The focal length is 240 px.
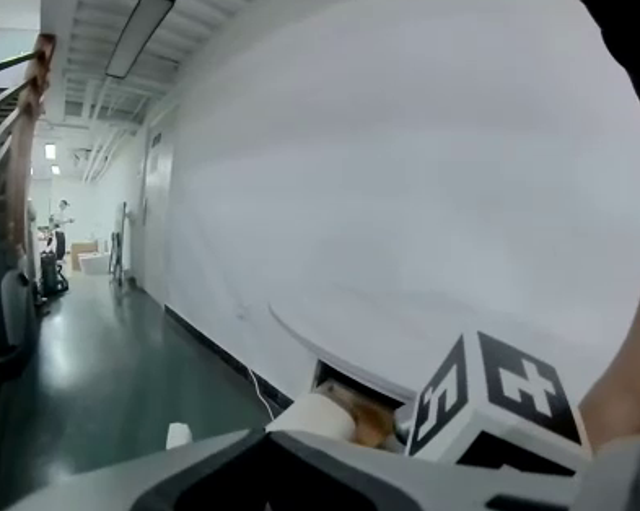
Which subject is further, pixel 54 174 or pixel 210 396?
pixel 54 174

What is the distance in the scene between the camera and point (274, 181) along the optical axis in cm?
128.0

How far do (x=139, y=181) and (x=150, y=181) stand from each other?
21.15 inches

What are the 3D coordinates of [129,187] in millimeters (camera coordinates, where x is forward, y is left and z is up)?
(3156, 2846, 1208)

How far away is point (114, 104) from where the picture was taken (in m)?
2.542

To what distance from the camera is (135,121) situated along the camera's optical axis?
2948 mm

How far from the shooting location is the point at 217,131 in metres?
1.649

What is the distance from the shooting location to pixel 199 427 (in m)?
0.806

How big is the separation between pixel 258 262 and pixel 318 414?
3.909 ft

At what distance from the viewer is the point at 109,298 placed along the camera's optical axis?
2137 mm

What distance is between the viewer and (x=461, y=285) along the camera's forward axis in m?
0.760

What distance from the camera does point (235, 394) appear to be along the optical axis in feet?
3.636

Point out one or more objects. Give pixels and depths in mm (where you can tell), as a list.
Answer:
- hair dryer (318, 414): 178 mm
- drawer (360, 389)
- white wall (432, 145): 847 mm

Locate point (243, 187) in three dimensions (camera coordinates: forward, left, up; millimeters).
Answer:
(1433, 439, 415)

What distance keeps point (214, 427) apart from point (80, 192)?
5739 millimetres

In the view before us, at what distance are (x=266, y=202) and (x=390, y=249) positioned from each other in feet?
2.331

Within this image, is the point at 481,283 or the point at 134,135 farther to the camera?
the point at 134,135

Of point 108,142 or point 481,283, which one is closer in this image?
point 481,283
